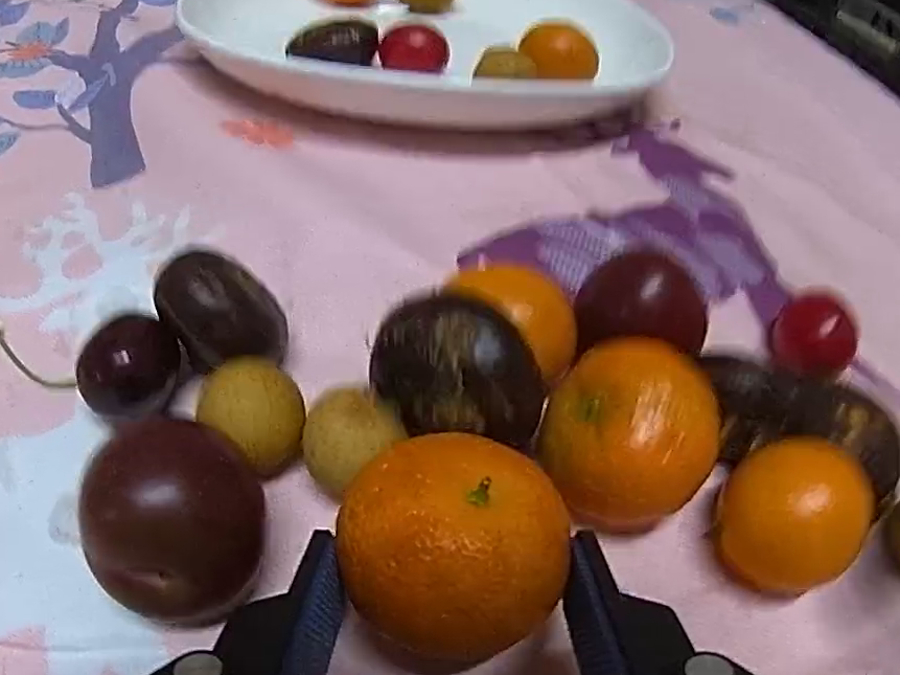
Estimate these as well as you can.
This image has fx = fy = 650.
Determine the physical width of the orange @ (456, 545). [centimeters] 4.1 cm
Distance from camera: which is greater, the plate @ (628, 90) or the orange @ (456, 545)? the plate
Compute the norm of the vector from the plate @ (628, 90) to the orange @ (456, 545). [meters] 0.214 m
